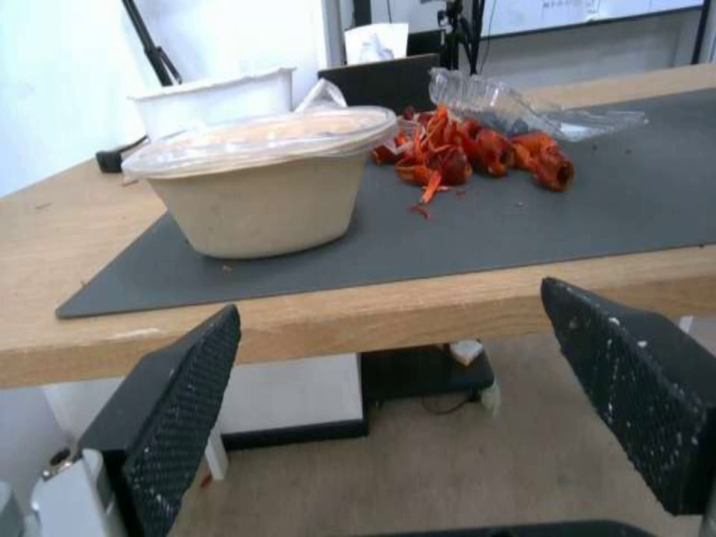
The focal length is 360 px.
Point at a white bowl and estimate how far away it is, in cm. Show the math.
Position in the image: (175, 109)
Edge pixels: (141, 117), (291, 86)
Size in pixels = √((291 - 141)² + (117 - 86)²) = 153 px
True size ≈ 18.9 cm
Depth = focal length × true size / size in pixels = 360 × 18.9 / 153 = 44.5 cm
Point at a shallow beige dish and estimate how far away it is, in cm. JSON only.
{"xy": [242, 202], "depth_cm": 24.4}
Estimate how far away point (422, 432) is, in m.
1.15
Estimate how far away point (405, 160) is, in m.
0.41
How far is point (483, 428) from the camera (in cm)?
113.5
